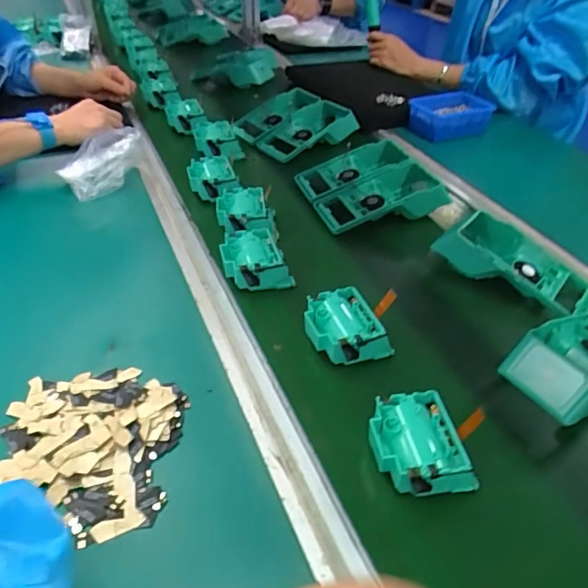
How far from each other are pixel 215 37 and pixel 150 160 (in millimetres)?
806

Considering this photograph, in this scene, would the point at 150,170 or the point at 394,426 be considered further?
the point at 150,170

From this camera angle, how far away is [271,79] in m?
1.160

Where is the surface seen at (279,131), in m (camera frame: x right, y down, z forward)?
(-0.026, -0.299, 0.908)

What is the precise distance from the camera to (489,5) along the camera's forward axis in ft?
3.846

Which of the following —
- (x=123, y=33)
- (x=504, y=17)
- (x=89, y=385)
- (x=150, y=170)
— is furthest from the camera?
(x=123, y=33)

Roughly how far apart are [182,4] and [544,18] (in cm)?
112.1

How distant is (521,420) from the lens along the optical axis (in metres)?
0.456

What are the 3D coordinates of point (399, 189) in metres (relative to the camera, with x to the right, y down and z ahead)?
(0.165, -0.163, 0.769)

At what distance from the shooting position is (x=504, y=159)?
42.17 inches

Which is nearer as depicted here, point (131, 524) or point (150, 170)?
point (131, 524)

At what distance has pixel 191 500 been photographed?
1.252ft

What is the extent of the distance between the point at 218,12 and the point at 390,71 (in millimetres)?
961

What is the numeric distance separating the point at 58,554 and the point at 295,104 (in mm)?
883

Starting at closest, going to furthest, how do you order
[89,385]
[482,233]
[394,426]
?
[394,426]
[89,385]
[482,233]

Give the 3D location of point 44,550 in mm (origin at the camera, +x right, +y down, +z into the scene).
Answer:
(-140, 143, 276)

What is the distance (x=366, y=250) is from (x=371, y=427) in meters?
0.327

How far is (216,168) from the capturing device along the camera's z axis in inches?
29.34

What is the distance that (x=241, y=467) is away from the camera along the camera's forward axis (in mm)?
400

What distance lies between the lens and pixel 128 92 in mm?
957

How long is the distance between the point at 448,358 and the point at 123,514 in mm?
345

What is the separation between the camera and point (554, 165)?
1.168m

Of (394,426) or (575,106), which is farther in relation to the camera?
(575,106)
